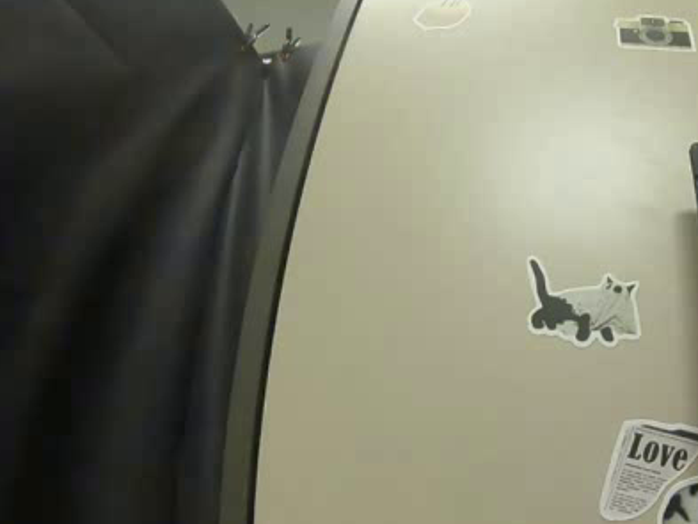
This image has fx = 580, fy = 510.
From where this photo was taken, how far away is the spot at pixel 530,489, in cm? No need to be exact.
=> 21 centimeters
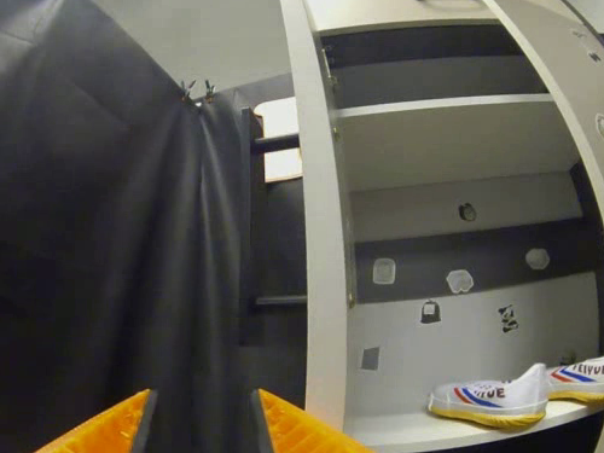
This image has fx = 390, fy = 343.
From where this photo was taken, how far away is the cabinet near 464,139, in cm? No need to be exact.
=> 55 centimeters
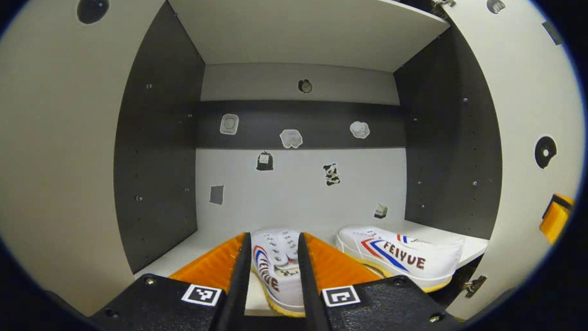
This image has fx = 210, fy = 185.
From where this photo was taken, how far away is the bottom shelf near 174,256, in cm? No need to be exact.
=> 25 centimeters
